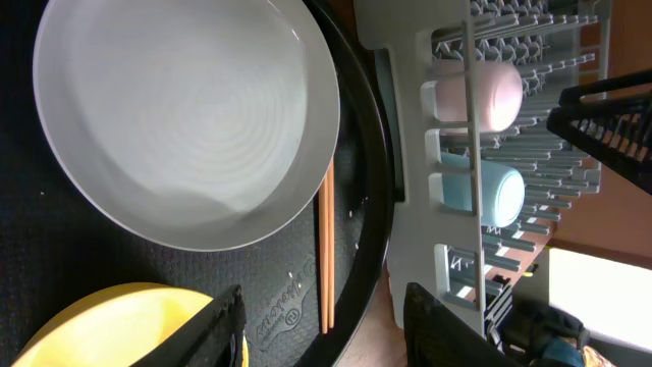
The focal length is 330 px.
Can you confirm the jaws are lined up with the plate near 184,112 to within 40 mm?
nope
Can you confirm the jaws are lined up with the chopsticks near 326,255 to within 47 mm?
nope
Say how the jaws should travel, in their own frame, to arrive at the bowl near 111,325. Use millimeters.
left: 125 mm, down: 86 mm and forward: 64 mm
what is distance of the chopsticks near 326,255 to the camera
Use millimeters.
295 mm
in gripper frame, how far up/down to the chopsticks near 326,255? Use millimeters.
down: 115 mm
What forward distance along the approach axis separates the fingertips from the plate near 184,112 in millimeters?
137 mm
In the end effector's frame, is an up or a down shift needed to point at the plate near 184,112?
up
